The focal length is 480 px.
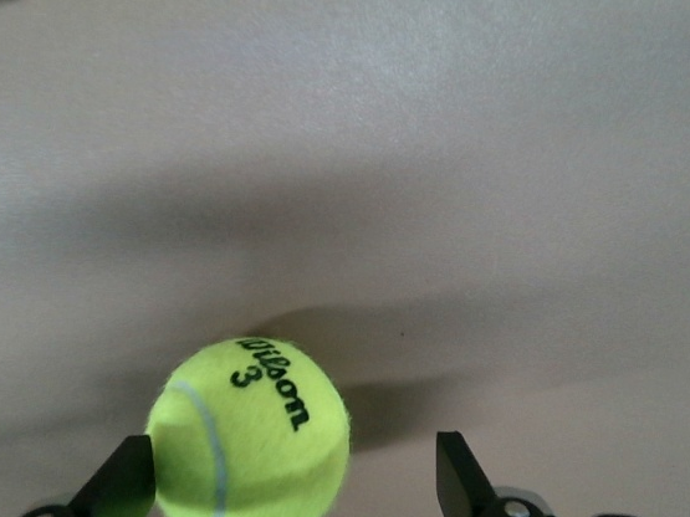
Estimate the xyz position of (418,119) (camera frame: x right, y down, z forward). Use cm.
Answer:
(2.5, -4.7, 16.5)

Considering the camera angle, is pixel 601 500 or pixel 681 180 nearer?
pixel 681 180

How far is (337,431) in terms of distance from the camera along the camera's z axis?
0.146 metres

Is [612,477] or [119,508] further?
[612,477]

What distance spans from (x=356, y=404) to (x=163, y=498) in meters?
0.078

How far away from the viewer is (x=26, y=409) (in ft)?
0.605

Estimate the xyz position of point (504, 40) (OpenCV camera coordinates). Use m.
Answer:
(0.052, -0.071, 0.160)

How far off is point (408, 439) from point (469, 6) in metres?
0.159

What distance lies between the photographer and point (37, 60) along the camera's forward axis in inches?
6.10

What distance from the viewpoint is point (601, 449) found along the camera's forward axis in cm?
19.9

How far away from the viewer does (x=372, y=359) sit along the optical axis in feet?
0.607

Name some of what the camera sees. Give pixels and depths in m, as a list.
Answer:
- ball (250, 443): 0.131 m

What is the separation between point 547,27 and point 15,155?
184 millimetres

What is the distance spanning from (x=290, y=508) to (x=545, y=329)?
11.4cm

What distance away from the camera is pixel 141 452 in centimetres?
13.7

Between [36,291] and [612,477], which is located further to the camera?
[612,477]

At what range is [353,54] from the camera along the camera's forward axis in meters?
0.159

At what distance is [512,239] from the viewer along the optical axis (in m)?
0.176
